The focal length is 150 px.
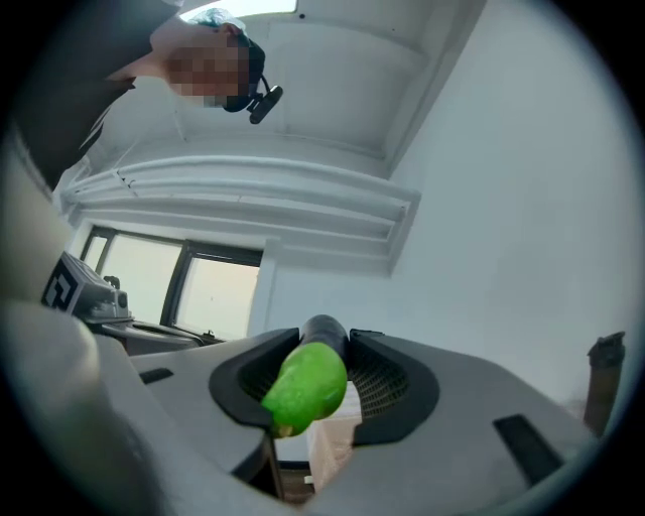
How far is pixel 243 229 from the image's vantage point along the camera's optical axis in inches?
46.48

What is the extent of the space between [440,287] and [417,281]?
0.191 m

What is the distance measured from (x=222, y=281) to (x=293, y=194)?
1.009 m

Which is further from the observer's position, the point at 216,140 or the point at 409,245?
the point at 216,140

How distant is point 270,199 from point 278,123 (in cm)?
121.8

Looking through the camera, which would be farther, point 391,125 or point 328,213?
point 391,125

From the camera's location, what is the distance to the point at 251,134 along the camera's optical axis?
154.2 cm

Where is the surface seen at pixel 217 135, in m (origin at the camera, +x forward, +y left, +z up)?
(1.491, 1.438, 1.639)

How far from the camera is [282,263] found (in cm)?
112.5

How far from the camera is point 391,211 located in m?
1.080

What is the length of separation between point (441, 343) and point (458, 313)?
184 millimetres

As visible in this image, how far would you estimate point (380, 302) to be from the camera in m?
1.109

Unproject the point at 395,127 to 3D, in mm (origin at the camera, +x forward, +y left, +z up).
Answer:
(1361, -850, 1502)

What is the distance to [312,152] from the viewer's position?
5.015ft

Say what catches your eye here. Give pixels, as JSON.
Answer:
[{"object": "green cap", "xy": [303, 389]}]

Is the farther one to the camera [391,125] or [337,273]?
[391,125]

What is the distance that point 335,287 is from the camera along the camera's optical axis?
1111 millimetres

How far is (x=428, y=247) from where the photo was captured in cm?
81.2
